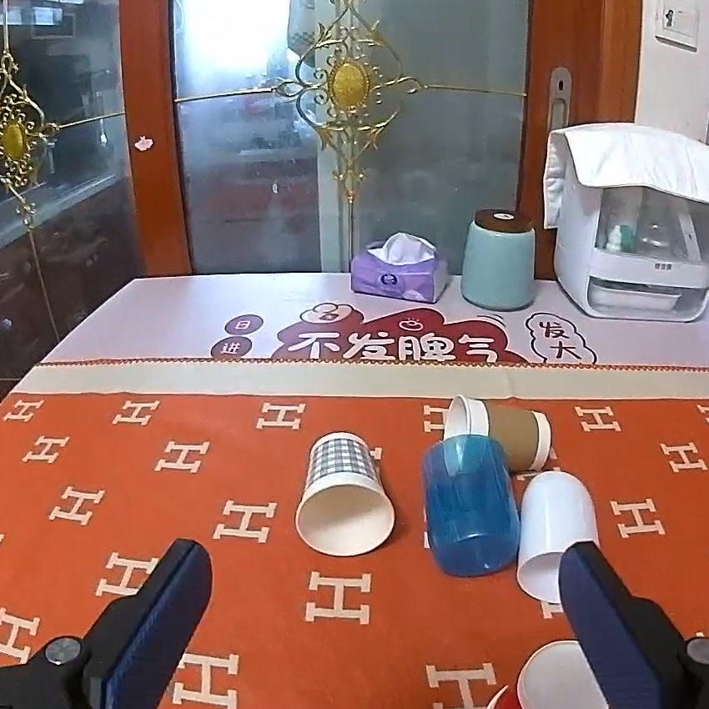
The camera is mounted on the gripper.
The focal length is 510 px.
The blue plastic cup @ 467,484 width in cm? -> 6.8
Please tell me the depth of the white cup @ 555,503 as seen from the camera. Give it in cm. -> 36.7
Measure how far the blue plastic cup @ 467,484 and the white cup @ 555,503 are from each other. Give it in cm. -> 7.0
